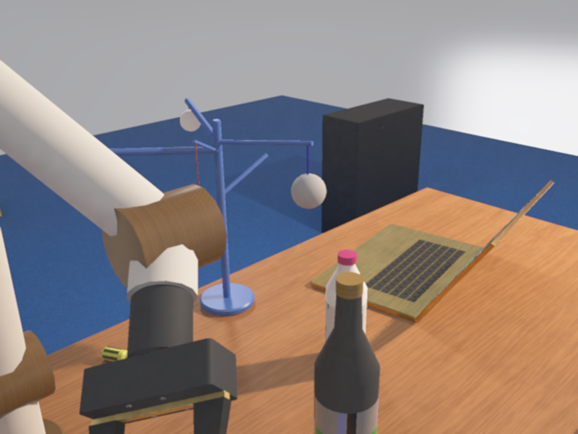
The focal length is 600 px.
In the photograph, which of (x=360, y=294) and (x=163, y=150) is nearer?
(x=360, y=294)

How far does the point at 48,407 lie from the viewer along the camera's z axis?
90.7 cm

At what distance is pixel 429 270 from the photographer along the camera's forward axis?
126.1 centimetres

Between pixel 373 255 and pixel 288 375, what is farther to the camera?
pixel 373 255

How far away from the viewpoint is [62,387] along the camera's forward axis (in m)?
0.950

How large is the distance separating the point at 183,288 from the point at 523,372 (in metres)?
0.648

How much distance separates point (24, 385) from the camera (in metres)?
0.720

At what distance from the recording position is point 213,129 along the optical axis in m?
1.037

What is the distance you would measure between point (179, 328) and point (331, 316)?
435 mm

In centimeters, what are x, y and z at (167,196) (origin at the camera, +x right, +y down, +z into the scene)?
(-12.3, -2.1, 61.2)

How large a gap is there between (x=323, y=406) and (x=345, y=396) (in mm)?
36

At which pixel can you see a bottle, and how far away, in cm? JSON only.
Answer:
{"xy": [347, 368], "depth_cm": 65.7}

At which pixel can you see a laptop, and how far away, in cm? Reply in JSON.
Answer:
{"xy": [415, 266], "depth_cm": 127.8}

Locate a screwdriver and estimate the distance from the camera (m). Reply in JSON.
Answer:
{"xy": [113, 354], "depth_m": 0.996}

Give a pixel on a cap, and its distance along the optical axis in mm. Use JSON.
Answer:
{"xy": [189, 121], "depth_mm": 1171}

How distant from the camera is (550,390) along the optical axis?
92.7cm

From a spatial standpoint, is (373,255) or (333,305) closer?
(333,305)

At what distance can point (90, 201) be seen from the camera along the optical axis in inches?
22.93

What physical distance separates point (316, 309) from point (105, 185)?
0.648 metres

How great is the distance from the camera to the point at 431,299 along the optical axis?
3.799ft

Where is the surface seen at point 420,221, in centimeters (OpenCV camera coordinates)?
(33.6, 1.2, 152.7)
